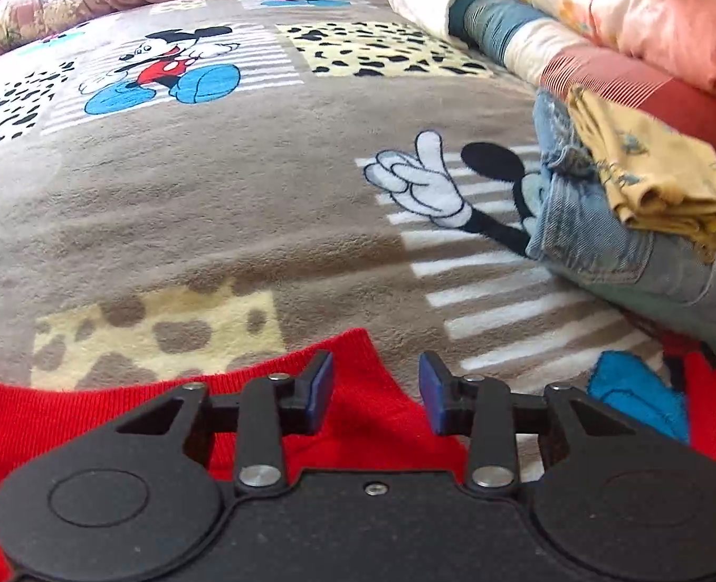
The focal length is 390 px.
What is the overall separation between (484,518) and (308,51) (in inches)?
20.76

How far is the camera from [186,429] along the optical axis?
7.6cm

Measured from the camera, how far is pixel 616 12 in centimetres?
31.0

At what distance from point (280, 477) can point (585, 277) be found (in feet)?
0.666

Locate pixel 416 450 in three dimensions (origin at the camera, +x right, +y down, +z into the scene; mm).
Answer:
(22, 63, 145)

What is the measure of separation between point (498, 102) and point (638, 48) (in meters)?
0.206

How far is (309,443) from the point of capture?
0.145m

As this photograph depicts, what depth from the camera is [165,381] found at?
0.530 feet

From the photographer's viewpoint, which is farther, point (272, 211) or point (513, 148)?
point (513, 148)

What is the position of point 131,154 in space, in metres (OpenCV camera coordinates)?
(-0.184, -0.107, 0.264)

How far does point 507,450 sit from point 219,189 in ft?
0.779

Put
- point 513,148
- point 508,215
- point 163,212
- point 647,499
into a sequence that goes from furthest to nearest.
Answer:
point 513,148, point 508,215, point 163,212, point 647,499

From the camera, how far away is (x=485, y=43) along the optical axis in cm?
51.1

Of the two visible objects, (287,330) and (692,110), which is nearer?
(287,330)

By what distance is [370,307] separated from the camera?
0.664ft

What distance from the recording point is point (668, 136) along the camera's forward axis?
0.228m

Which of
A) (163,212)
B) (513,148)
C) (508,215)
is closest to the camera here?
(163,212)

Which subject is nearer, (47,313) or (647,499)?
(647,499)

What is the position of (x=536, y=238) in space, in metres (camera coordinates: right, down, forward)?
(0.099, -0.028, 0.201)

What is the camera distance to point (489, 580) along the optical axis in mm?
40

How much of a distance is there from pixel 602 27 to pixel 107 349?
0.598 m

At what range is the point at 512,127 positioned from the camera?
35.7cm
